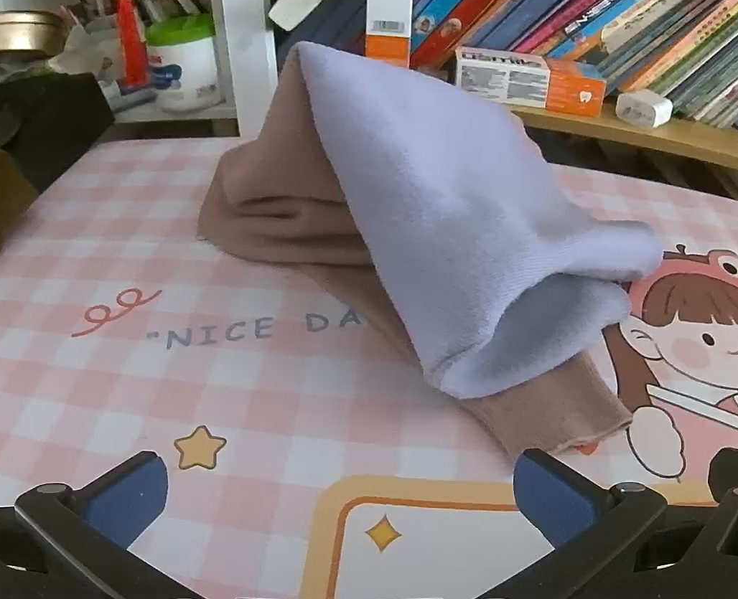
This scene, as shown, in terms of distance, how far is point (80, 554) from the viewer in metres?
0.064

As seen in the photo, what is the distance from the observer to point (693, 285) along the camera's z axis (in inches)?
13.44

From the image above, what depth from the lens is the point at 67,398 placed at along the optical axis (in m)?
0.260

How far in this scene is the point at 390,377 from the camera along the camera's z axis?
27.7cm

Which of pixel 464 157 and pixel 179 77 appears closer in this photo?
pixel 464 157

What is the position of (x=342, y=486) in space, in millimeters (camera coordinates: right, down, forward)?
(-12, 83, 230)

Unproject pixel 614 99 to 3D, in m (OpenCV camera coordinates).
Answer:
(0.256, -0.210, 0.492)

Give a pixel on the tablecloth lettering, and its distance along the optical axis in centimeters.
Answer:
(262, 328), 30.4 centimeters

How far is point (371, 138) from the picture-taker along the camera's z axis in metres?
0.248

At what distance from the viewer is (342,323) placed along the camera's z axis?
0.307 meters

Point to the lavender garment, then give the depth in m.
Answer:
(470, 232), 0.225 m

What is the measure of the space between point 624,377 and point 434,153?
0.162 m

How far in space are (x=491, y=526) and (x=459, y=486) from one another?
2.4 cm

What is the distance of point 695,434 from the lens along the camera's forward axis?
9.72 inches

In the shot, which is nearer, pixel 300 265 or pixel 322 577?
pixel 322 577

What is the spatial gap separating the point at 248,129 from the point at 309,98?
239 millimetres

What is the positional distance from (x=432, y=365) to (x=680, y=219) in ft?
1.091

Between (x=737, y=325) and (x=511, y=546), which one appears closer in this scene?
(x=511, y=546)

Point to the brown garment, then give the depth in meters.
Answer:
[283, 218], 0.342 meters

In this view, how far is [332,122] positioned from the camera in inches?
10.12
